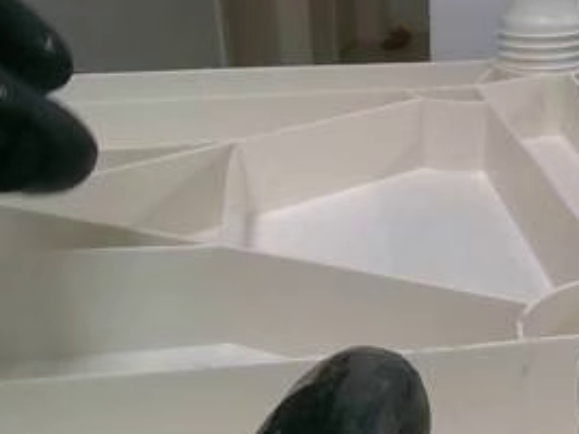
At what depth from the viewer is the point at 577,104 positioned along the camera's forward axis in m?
0.40

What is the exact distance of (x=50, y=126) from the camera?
0.552 ft

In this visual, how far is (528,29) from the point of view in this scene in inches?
16.98

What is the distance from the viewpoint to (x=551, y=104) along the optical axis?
1.372 feet

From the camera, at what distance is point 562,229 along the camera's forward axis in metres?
0.28

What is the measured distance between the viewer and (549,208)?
11.47 inches

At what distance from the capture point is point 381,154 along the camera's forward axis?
0.38 meters

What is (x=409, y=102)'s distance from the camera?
0.38 metres
